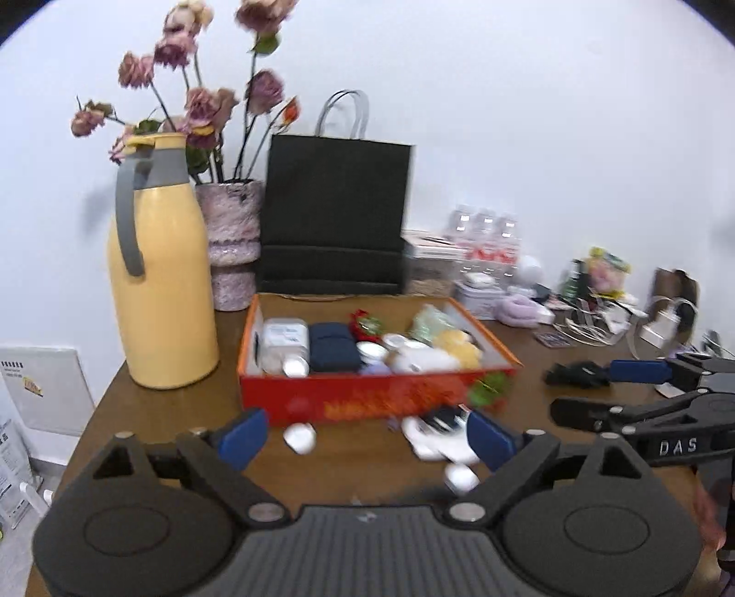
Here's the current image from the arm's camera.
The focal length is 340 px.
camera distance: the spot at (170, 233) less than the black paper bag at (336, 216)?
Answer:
Yes.
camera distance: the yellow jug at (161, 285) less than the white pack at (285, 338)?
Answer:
Yes.
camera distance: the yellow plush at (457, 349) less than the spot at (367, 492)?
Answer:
No.
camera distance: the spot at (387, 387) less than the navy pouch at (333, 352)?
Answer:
Yes.
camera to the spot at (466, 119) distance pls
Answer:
61.3 cm.
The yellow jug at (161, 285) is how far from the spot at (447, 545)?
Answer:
38.3 cm.
